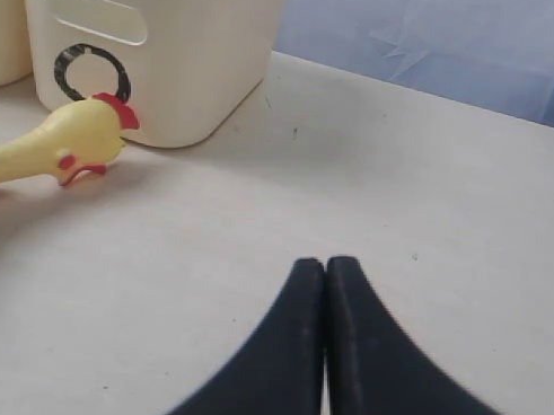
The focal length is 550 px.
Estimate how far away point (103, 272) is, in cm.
33.7
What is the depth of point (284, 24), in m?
0.804
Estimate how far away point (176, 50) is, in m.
0.410
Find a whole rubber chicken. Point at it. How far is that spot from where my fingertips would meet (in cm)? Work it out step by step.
Where the fingertips would meet: at (323, 296), depth ≈ 12.0 cm
Whole rubber chicken: at (77, 139), depth ≈ 37.8 cm
Forward = object depth − fingertip depth = 37.8 − 12.0 = 25.8 cm
Right of the fingertips ≈ -16.8 cm
Down from the fingertips ≈ -3.9 cm
Total distance = √(forward² + right² + down²) = √(25.8² + (-16.8)² + (-3.9)²) = 31.0 cm
